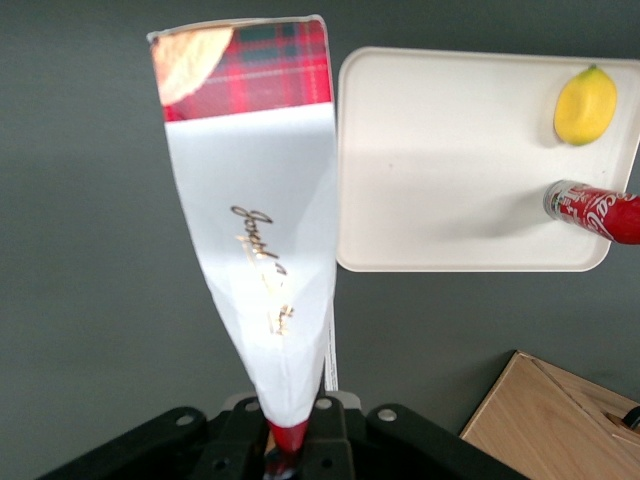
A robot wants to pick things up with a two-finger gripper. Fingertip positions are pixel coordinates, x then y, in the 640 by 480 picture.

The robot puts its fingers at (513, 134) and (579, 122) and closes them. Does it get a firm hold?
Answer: No

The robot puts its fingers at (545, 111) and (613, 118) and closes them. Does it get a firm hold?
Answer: Yes

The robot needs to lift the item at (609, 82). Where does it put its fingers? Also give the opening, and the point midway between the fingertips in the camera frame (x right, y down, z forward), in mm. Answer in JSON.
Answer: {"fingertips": [[572, 148], [578, 66]], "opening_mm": 90, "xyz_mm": [290, -156, 442]}

